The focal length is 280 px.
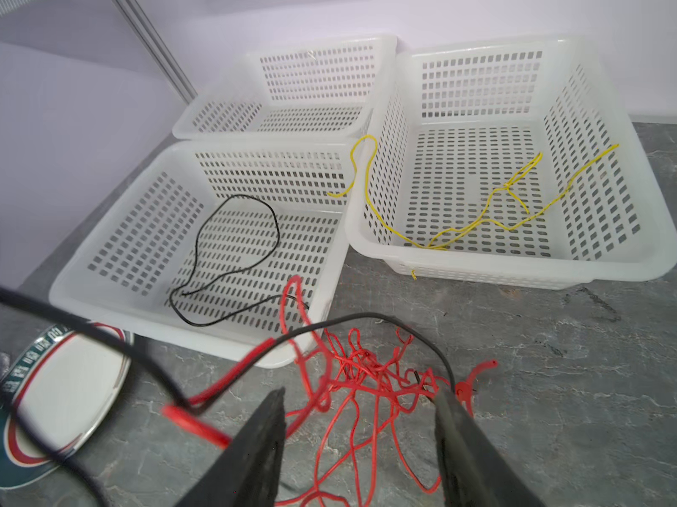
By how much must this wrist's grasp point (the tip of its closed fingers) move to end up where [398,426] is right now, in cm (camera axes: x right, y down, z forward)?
(5.3, 11.0, 18.2)

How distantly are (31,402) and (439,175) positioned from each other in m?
0.624

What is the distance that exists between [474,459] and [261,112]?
0.700 meters

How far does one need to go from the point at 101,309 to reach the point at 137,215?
0.157 m

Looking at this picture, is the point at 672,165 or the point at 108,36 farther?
the point at 108,36

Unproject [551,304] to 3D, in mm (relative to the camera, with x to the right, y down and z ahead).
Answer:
(229, 51, 291)

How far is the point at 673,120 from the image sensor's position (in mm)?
374

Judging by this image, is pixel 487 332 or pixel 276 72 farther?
pixel 276 72

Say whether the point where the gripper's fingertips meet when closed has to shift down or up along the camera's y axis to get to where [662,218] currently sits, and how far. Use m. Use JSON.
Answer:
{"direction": "up", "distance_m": 0.073}

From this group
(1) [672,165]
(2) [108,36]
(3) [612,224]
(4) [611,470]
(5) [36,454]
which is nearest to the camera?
(4) [611,470]

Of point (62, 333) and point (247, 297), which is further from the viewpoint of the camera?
point (62, 333)

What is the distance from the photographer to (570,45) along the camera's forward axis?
34.4 cm

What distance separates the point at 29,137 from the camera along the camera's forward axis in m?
0.577

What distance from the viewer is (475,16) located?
1.322 ft

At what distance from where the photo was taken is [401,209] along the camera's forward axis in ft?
1.284

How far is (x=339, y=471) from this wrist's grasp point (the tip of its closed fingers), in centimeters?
23.0

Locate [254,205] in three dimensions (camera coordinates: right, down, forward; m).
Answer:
(-0.139, -0.077, 0.488)

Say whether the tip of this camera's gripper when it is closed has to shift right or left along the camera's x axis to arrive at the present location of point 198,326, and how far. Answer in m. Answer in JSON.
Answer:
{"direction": "left", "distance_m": 0.189}

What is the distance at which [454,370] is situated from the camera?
288 mm

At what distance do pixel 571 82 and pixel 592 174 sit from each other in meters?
0.149

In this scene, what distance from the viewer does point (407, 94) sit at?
0.445 metres

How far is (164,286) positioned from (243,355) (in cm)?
27.7

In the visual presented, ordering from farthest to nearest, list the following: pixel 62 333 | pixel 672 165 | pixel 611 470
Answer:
pixel 62 333 > pixel 672 165 > pixel 611 470

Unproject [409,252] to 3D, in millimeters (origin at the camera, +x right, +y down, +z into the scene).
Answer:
(64, -2, 246)

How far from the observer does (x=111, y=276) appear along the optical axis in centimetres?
40.5

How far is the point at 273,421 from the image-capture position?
0.090 m

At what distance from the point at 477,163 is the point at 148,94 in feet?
2.597
